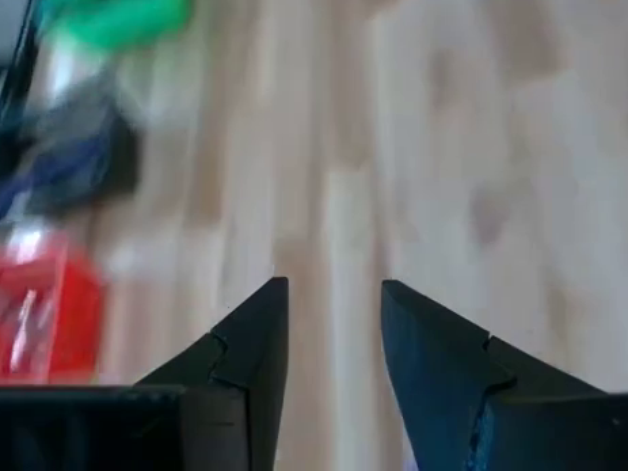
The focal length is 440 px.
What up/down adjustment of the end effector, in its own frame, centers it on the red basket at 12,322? 14.0 cm down
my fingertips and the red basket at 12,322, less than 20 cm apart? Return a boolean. false
